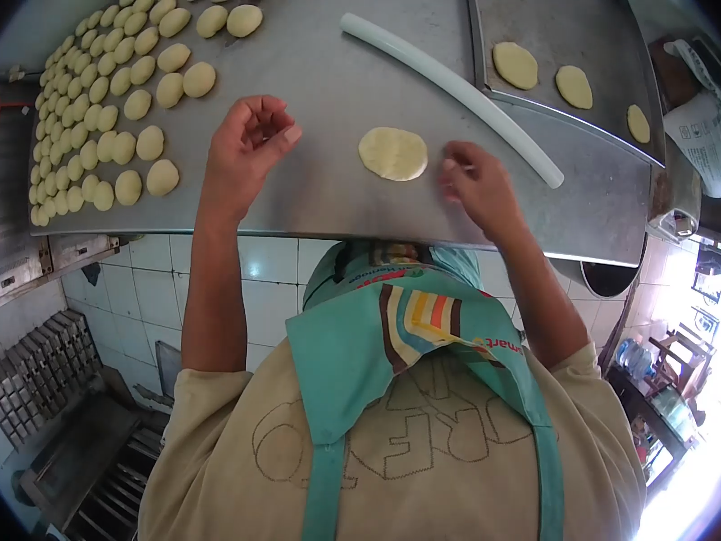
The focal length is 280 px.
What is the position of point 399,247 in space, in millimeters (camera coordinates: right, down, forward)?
(67, -38, 470)

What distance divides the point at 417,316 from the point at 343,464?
0.169 metres

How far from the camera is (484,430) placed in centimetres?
16.8

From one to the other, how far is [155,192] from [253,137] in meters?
0.254

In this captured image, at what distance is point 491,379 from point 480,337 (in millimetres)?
60

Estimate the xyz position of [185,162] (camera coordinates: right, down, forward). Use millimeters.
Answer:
(-302, -185, 381)

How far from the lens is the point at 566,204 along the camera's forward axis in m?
0.369

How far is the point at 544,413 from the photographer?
174mm

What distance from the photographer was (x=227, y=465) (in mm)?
148

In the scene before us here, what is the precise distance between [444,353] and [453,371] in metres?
0.021

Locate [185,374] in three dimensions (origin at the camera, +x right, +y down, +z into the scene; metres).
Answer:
(-0.205, 0.123, 0.262)

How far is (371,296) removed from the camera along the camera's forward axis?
0.260 metres

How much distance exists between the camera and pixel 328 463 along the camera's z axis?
0.491 ft

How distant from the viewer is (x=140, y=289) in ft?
4.912

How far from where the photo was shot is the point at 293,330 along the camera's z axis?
234 millimetres

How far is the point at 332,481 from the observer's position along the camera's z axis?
0.453 feet
